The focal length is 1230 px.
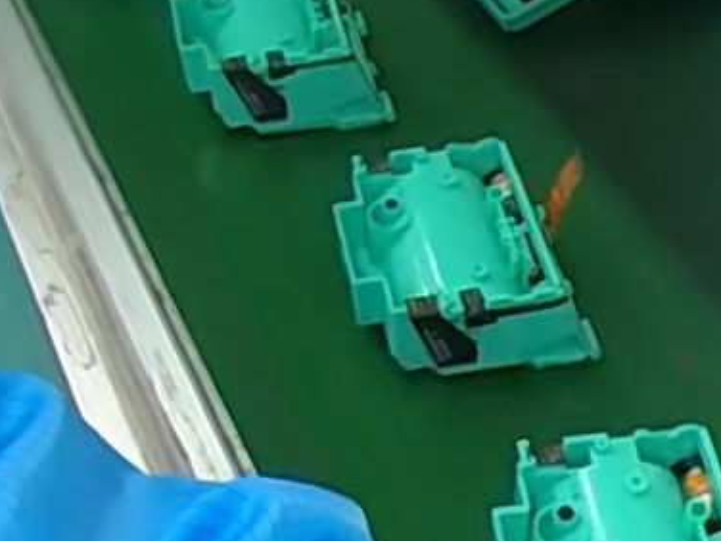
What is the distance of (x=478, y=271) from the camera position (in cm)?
39.0

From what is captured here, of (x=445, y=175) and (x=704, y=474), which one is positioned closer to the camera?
(x=704, y=474)

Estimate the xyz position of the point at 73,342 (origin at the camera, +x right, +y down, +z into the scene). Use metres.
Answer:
(-0.099, 0.025, 0.428)

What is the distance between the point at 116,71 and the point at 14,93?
0.081 m

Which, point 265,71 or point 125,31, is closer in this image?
point 265,71

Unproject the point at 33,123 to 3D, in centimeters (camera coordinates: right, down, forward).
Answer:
(-13.7, -6.1, 51.8)

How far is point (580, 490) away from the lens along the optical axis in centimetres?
33.6

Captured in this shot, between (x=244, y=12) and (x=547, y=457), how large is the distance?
0.846ft

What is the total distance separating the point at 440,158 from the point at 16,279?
0.163m

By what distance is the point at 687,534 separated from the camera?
12.73 inches

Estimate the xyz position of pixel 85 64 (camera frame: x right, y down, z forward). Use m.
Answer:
(-0.136, -0.102, 0.610)

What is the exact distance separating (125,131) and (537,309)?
11.54 inches

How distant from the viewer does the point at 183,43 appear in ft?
1.623

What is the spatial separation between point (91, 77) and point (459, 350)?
11.76 inches

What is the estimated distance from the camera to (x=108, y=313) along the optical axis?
0.435m

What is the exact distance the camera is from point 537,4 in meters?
0.537

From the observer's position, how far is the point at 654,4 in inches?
21.70

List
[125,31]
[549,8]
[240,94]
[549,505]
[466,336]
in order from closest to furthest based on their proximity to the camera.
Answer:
1. [549,505]
2. [466,336]
3. [240,94]
4. [549,8]
5. [125,31]

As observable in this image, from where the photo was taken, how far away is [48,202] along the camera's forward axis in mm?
478

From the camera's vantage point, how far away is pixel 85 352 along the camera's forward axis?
42.3 cm

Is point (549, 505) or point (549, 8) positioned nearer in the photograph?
point (549, 505)

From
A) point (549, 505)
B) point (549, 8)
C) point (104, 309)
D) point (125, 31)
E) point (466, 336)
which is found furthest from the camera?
point (125, 31)
